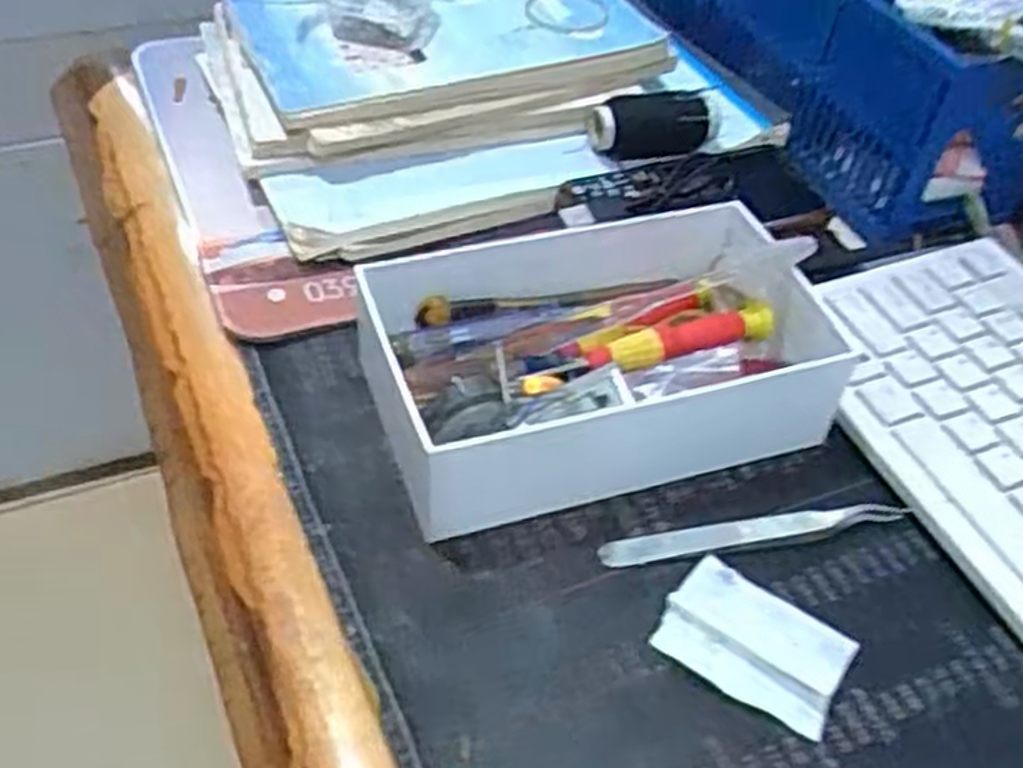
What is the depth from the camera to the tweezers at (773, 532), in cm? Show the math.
Edge pixels: (596, 556), (910, 510)
Actual size across the line of sight ~ 11.6 cm
Size in the image = sqrt((910 - 596)**2 + (556 - 510)**2) = 317 px
Focal length ~ 1030 px
Distance from the camera = focal length * actual size / size in the image = 1030 * 11.6 / 317 = 37.7 cm
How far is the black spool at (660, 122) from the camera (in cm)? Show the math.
Edge pixels: (588, 131), (718, 121)
Actual size across the line of sight ~ 6.4 cm
Size in the image = sqrt((718 - 588)**2 + (131 - 121)**2) = 130 px
Distance from the camera = focal length * actual size / size in the image = 1030 * 6.4 / 130 = 50.7 cm
